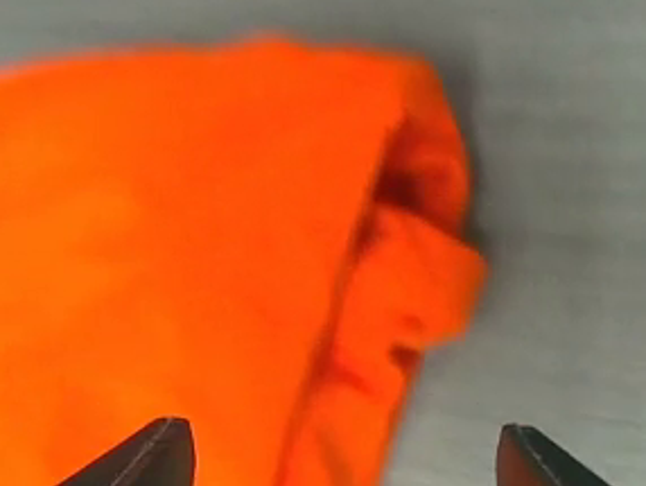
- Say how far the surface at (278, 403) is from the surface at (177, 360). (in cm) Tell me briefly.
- Around 3.3 centimetres.
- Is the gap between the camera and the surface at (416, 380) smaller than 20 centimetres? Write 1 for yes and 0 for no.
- 0
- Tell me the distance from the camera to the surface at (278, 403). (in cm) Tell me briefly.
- It's 25.3 centimetres away.
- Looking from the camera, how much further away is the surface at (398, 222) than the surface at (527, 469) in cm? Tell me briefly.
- Looks like 12.8 centimetres.
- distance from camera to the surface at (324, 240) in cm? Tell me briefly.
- The surface at (324, 240) sits about 24.1 centimetres away.
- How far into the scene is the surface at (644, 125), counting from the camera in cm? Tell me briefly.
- 25.0 centimetres.
